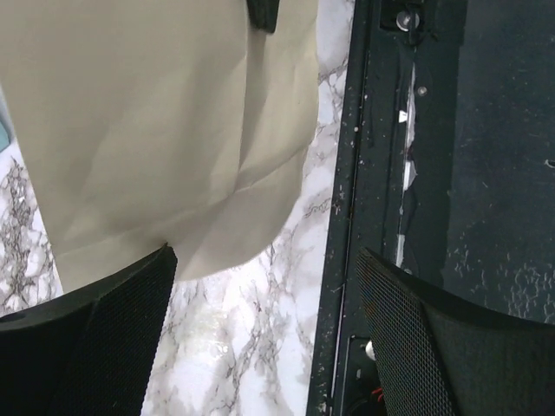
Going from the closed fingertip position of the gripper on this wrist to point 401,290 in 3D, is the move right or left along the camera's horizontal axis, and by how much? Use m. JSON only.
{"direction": "right", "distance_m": 0.042}

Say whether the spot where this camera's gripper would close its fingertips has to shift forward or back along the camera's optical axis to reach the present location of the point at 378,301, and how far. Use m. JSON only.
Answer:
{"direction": "back", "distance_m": 0.029}

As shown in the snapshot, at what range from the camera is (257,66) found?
0.126 meters

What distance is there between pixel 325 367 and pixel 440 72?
1.363 ft

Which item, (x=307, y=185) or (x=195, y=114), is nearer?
(x=195, y=114)

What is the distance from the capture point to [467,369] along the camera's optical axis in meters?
0.064

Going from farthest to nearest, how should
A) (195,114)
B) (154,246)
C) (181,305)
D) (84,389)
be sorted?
1. (181,305)
2. (154,246)
3. (195,114)
4. (84,389)

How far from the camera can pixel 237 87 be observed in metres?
0.117

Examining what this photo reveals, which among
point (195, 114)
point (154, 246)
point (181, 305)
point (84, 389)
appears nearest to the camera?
point (84, 389)

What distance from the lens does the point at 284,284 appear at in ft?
1.413

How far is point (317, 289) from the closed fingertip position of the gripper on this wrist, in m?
0.297

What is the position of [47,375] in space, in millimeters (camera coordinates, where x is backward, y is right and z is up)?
(-68, -48, -33)

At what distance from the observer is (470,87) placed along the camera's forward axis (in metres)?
0.448

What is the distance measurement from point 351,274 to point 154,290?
341 millimetres

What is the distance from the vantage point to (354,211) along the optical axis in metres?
0.440

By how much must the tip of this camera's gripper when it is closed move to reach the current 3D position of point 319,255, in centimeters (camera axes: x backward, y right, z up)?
(-28.5, 5.7, -3.6)

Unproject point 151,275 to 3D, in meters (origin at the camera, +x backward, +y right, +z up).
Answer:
(-0.124, -0.047, -0.023)

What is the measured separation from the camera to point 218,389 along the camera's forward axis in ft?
1.380

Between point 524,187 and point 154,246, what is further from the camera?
point 524,187

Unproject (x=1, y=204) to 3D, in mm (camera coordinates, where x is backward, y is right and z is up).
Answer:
(-435, -361, 9)

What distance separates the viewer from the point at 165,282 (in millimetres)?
138

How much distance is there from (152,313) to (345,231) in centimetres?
34.2

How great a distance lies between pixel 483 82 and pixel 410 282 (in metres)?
0.457

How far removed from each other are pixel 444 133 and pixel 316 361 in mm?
337

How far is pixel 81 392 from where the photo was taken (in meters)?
0.080

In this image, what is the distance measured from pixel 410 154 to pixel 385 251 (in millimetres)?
131
